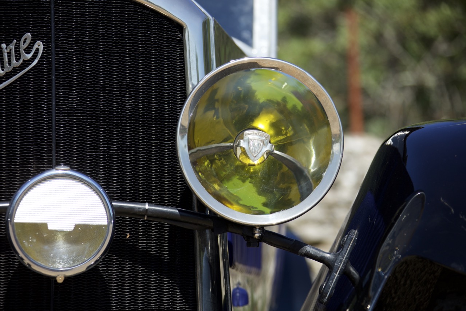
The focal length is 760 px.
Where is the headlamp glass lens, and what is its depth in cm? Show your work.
Position in the image: (259, 137)
Opposite edges: (229, 74), (288, 207)
Span in pixels = sqrt((288 - 229)^2 + (207 - 74)^2) = 145 px
Physical span: about 22.4 cm
Distance = focal length * physical span / span in pixels = 760 * 22.4 / 145 = 117.4 cm
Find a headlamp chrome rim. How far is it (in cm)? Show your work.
Position in the image: (192, 172)
Opposite edges: (210, 73), (309, 209)
Span in pixels = sqrt((309 - 210)^2 + (209 - 73)^2) = 168 px
Physical span: about 25.2 cm
Distance = focal length * physical span / span in pixels = 760 * 25.2 / 168 = 114.0 cm
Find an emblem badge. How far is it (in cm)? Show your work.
Position in the image: (253, 144)
Opposite edges: (235, 142), (273, 147)
Span in pixels = sqrt((273 - 235)^2 + (147 - 142)^2) = 38 px
Physical span: about 5.9 cm
Distance = focal length * physical span / span in pixels = 760 * 5.9 / 38 = 118.0 cm
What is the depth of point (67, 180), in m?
1.084
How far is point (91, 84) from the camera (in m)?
1.233
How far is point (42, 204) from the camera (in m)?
1.074
